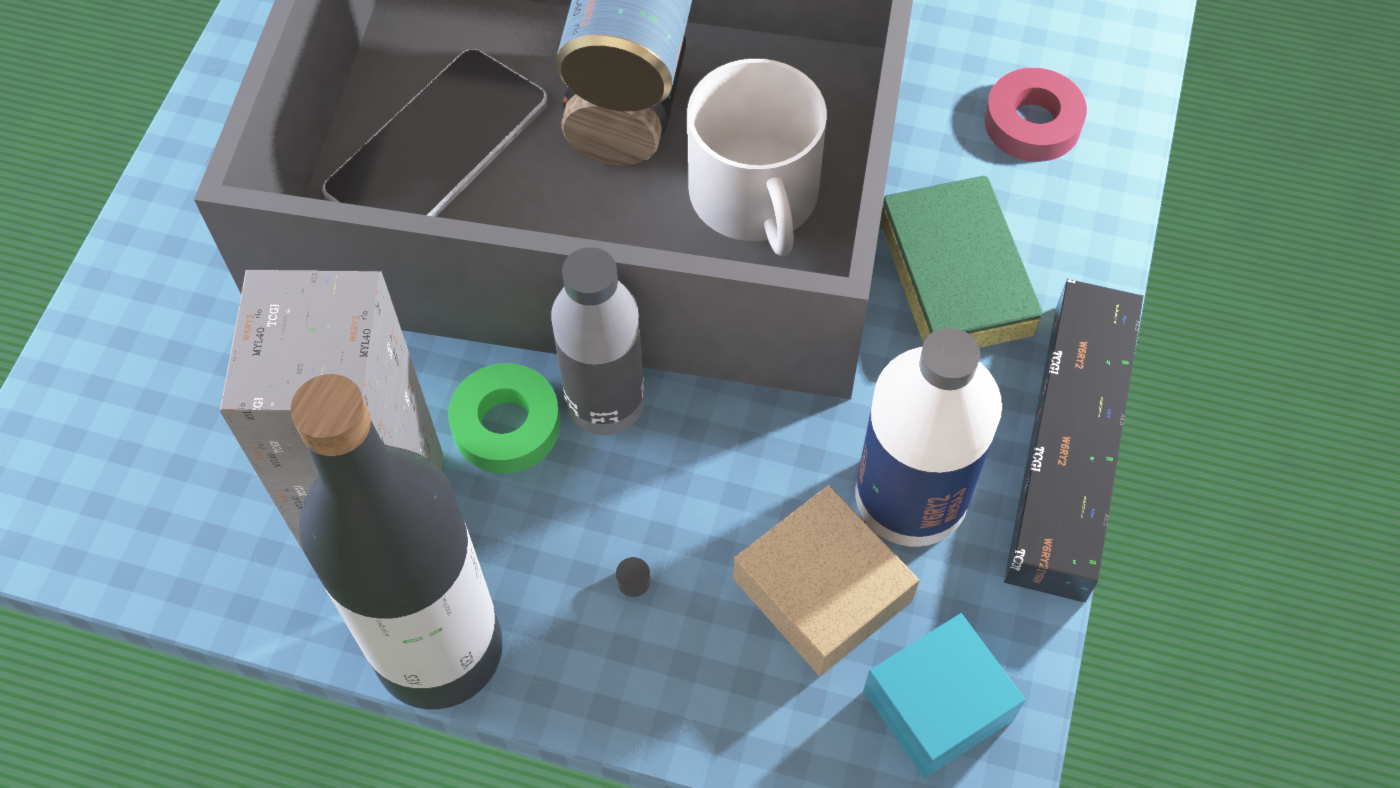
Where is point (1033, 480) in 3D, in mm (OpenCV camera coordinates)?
(197, 51, 918)

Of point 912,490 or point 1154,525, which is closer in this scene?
point 912,490

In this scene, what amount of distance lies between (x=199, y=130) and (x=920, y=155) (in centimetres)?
50.5

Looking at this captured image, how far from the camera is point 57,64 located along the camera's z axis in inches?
90.98

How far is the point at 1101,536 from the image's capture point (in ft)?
2.96

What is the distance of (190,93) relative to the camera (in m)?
1.10

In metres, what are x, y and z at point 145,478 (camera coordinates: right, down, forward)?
(-0.343, 0.052, 0.961)

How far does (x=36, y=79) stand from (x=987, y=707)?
6.398 ft

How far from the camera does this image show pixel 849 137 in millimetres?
1080

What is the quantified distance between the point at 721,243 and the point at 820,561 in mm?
250

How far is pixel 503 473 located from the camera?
961 millimetres

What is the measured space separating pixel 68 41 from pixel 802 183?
1720mm

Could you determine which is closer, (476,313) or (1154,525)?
(476,313)

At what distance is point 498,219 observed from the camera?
104.8 cm

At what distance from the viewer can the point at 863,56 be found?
1.11 m

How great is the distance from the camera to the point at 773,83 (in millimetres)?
1025

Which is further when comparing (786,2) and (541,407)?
(786,2)

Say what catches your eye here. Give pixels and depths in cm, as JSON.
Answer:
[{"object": "sponge", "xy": [960, 262], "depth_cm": 99.9}]
